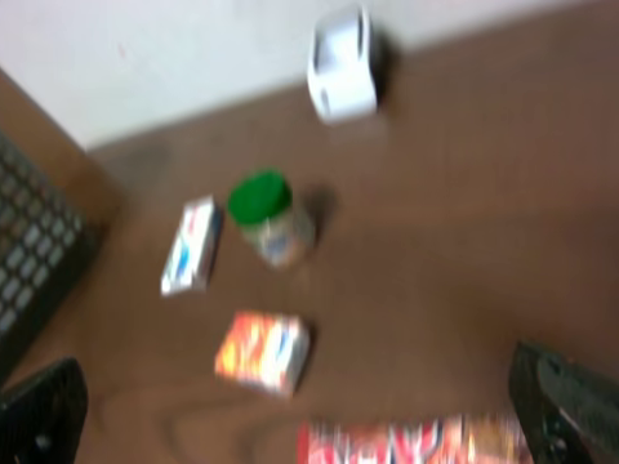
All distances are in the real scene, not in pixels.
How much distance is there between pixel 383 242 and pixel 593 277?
0.546 feet

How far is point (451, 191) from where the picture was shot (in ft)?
1.342

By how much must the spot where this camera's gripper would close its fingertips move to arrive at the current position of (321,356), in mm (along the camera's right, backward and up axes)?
(15, -261, -71)

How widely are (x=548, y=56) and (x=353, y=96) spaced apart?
0.725 ft

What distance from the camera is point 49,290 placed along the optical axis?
593 mm

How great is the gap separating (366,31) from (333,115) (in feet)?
0.369

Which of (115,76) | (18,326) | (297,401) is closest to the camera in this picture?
(297,401)

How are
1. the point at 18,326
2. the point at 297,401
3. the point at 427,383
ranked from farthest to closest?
the point at 18,326 > the point at 297,401 > the point at 427,383

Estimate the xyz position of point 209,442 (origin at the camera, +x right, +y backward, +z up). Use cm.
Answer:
(-8.5, -34.9, -17.8)

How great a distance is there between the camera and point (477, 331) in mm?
312

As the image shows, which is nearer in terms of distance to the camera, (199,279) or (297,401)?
(297,401)

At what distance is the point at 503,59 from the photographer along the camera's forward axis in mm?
503

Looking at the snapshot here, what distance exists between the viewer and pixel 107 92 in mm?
876

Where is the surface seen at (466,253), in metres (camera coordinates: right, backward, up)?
(0.131, -0.358, -0.018)

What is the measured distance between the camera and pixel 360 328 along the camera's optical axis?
357mm

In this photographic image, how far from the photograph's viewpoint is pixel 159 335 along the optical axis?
1.512 ft

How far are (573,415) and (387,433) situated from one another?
0.233m

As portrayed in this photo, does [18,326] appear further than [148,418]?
Yes

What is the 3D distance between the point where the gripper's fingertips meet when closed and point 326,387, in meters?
0.258

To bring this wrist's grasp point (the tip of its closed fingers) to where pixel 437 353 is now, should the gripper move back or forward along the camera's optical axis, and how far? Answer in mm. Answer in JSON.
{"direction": "forward", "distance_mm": 220}

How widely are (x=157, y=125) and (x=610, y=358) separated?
86.0 cm

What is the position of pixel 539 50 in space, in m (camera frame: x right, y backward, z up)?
(0.261, -0.485, 0.206)

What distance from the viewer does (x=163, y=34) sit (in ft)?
2.379

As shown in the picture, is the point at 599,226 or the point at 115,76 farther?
the point at 115,76

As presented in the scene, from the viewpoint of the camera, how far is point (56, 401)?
0.079 m

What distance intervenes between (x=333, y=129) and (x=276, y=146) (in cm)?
9.0

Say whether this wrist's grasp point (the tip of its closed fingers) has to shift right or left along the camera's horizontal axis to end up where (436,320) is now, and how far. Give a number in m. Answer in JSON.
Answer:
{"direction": "right", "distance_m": 0.104}
